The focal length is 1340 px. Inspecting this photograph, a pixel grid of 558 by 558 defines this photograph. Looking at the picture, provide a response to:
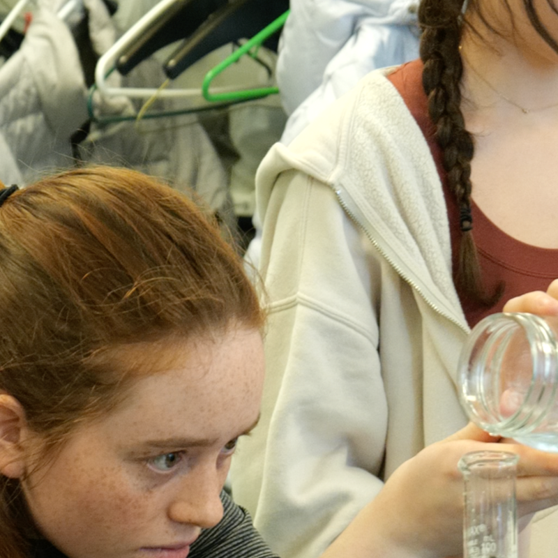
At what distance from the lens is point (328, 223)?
1249 millimetres

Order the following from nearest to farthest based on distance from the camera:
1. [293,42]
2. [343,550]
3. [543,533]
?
[343,550], [543,533], [293,42]

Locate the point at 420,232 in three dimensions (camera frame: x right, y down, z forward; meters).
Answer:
(0.13, -0.04, 1.24)

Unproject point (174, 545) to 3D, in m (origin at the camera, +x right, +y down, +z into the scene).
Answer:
(-0.07, 0.18, 0.92)

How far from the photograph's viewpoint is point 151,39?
2.04 m

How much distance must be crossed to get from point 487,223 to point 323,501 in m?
0.31

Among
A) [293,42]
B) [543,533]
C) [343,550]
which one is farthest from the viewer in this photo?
[293,42]

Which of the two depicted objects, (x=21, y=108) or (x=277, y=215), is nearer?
(x=277, y=215)

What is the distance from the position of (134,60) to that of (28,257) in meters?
1.16

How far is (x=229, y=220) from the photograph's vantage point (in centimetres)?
193

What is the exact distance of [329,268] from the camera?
1.24m

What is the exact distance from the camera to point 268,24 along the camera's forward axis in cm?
204

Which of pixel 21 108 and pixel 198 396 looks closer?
pixel 198 396

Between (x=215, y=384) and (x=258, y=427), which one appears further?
(x=258, y=427)

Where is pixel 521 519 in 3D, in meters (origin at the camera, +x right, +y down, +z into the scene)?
(0.14, 0.14, 0.79)

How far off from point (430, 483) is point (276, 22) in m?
1.31

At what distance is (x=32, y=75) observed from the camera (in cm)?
198

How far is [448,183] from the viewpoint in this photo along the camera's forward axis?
128 centimetres

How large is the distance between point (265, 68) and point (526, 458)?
159 centimetres

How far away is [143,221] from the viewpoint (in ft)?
3.07

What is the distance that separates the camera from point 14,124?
1981mm

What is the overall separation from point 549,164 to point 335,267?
10.0 inches

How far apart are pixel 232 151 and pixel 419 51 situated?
74 centimetres
